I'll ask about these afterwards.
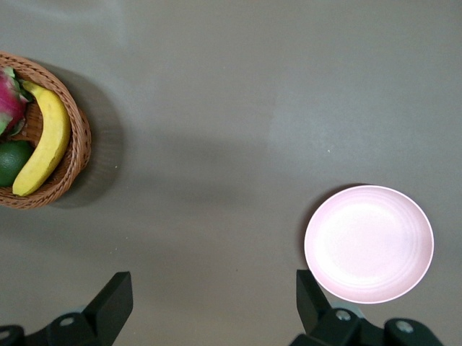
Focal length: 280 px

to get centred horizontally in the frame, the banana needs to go right.
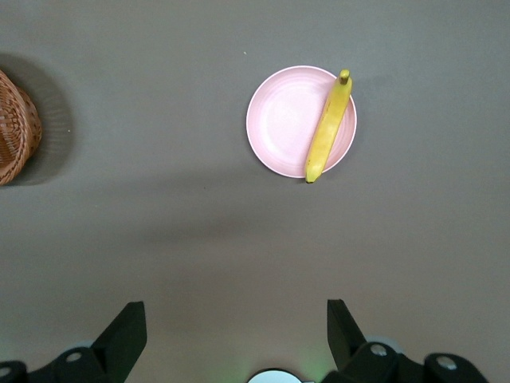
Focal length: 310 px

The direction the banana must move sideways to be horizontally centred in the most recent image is left.
